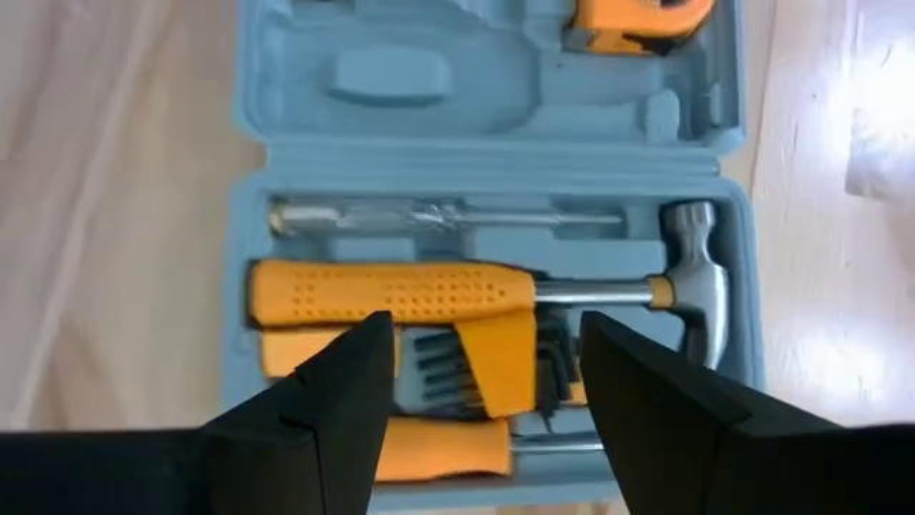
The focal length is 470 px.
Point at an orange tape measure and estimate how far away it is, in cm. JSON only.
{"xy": [618, 26], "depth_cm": 18.4}
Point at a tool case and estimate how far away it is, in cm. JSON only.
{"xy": [415, 99], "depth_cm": 18.8}
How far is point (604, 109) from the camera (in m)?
0.191
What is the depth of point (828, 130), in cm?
22.2
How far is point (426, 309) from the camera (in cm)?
17.3
